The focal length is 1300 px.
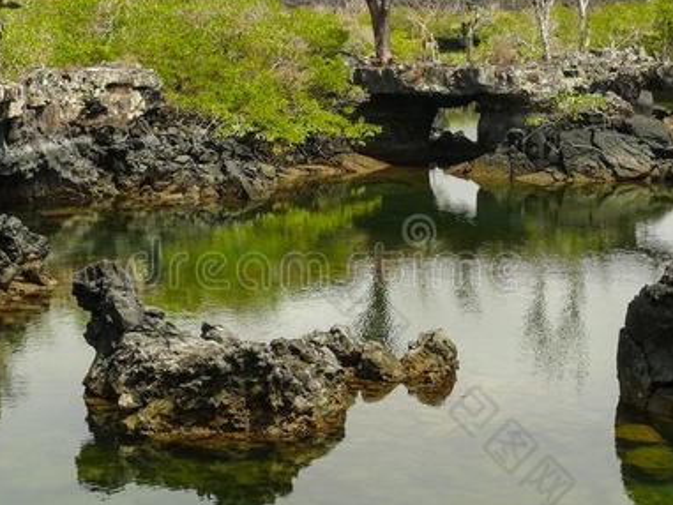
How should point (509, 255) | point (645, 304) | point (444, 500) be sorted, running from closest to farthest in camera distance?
point (444, 500) < point (645, 304) < point (509, 255)

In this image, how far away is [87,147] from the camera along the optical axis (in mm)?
74218

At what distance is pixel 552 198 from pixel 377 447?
45.3 m

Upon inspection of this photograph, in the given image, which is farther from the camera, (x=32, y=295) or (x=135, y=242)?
(x=135, y=242)

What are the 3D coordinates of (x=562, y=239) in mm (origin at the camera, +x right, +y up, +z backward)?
(11350, 664, -65170)

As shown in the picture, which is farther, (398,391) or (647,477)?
(398,391)

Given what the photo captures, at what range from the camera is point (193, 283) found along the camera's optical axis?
2148 inches

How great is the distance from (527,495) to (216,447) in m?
8.30

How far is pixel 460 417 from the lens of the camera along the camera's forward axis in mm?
37323

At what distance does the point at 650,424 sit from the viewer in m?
36.4

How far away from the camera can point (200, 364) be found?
35111mm

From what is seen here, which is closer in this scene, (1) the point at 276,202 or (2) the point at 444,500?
(2) the point at 444,500

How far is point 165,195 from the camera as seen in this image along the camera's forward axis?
74.5 metres

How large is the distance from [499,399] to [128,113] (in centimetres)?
4226

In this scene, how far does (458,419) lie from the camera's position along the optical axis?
37198mm

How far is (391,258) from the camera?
197ft

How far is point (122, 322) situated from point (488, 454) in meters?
11.3

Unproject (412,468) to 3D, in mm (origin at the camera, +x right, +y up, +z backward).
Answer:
(1961, -5589, -33461)

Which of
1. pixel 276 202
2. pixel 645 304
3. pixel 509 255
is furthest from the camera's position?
pixel 276 202

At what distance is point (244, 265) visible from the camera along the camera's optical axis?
191ft

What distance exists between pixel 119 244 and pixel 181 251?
3.51m

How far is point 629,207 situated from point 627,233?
8.47m

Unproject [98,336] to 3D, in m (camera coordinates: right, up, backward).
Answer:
(-7.24, -2.55, -39.27)
